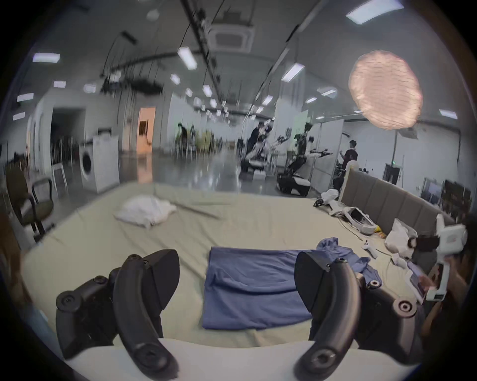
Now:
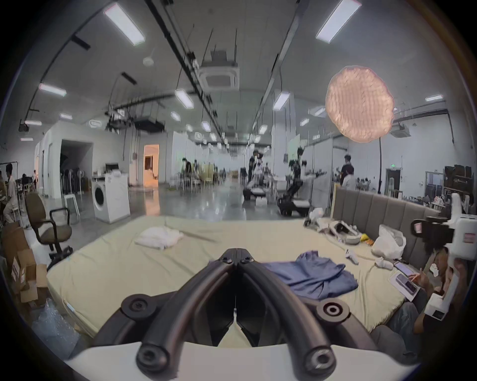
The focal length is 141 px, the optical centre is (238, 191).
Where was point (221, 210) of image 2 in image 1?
[214, 180]
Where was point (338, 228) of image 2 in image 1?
[352, 215]
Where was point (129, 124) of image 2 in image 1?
[125, 86]
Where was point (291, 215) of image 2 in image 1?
[290, 193]
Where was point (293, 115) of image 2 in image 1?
[301, 90]
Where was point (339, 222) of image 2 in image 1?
[354, 208]
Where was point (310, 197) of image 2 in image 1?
[309, 177]
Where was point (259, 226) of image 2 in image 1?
[267, 201]
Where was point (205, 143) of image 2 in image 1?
[203, 110]
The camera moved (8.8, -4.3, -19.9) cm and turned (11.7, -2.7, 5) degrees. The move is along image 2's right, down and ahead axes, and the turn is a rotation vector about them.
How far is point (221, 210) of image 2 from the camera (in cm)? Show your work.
Match in image 1: (214, 180)
Lens distortion: small
Corrected for the turn = (214, 180) rotated by (-11.7, 2.7, -5) degrees = (221, 211)
Shift in y = 211 − 210 = 1 px, too small to triangulate
Depth by eye ≈ 326.2 cm
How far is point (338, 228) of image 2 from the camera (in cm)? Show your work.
Match in image 1: (352, 215)
Lens distortion: too large to triangulate
Depth by eye ≈ 93.5 cm
